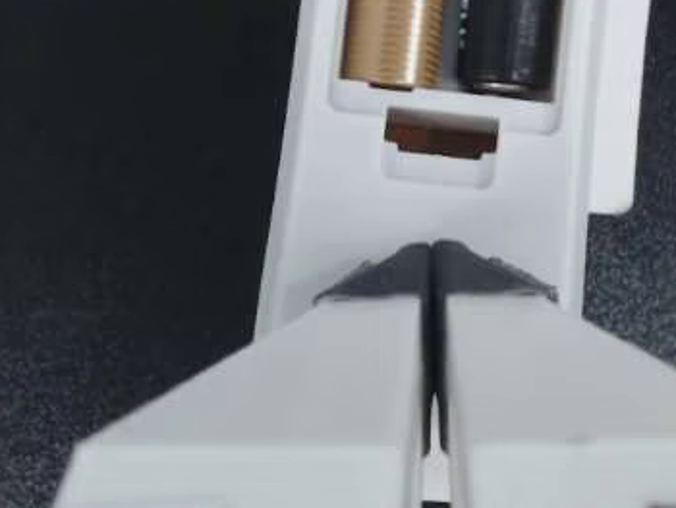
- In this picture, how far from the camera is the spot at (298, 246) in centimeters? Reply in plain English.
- It's roughly 15.3 centimeters from the lens.
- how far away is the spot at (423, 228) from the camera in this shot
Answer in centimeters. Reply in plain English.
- Roughly 15.3 centimeters.
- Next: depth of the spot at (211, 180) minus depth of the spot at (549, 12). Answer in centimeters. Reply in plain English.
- The spot at (211, 180) is farther by 3.4 centimeters.
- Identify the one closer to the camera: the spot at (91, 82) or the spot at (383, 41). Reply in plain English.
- The spot at (383, 41) is closer.
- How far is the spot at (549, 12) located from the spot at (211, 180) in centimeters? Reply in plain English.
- They're about 6.2 centimeters apart.
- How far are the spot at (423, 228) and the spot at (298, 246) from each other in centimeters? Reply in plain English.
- I'd say 1.6 centimeters.
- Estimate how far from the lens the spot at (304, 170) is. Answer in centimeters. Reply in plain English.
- Approximately 15.8 centimeters.
